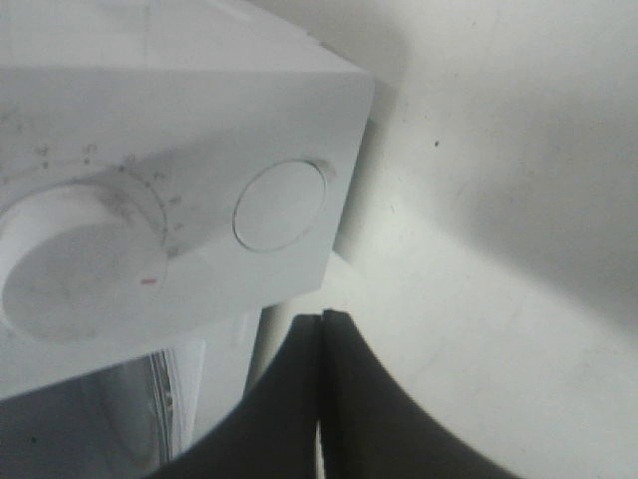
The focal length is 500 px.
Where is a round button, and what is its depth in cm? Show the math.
Position in the image: (280, 205)
Endpoints: (256, 249), (303, 160)
Apparent size = sqrt((303 - 256)^2 + (249 - 160)^2) = 101 px
True size ≈ 3.4 cm
Depth = focal length * true size / apparent size = 500 * 3.4 / 101 = 16.8 cm
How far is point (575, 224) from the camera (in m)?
0.132
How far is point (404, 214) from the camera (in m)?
0.181
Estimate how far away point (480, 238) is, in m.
0.156
